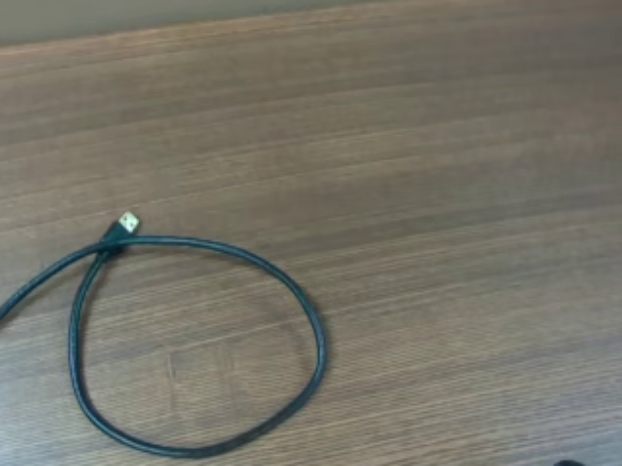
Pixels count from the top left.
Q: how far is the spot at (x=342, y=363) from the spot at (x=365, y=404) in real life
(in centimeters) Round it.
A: Around 3 centimeters.
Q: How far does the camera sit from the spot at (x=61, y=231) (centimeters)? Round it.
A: Looks like 42 centimeters.
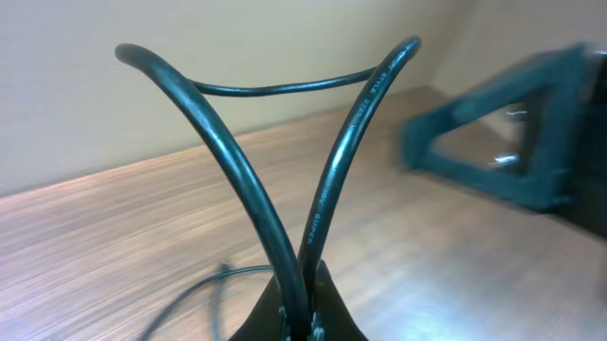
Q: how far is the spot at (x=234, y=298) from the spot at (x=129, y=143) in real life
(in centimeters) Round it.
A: Around 30 centimeters.
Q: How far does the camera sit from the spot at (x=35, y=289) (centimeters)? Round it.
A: Looks like 36 centimeters.
